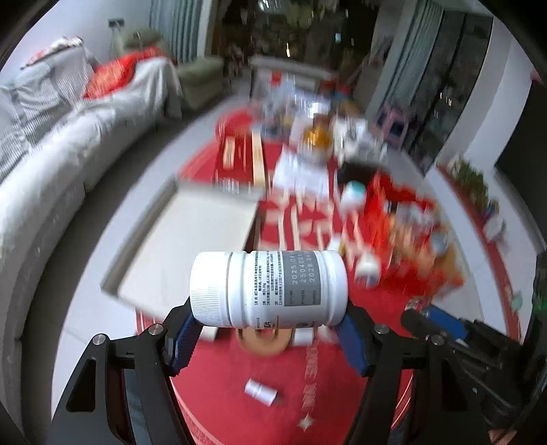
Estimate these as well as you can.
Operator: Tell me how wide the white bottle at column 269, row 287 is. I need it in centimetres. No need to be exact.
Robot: 3 centimetres wide.
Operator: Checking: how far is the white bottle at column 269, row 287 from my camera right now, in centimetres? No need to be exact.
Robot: Depth: 8 centimetres.
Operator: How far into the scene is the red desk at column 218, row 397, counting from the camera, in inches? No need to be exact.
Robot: About 9 inches from the camera.
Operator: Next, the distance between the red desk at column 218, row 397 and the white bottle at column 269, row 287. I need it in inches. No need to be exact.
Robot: Just about 11 inches.
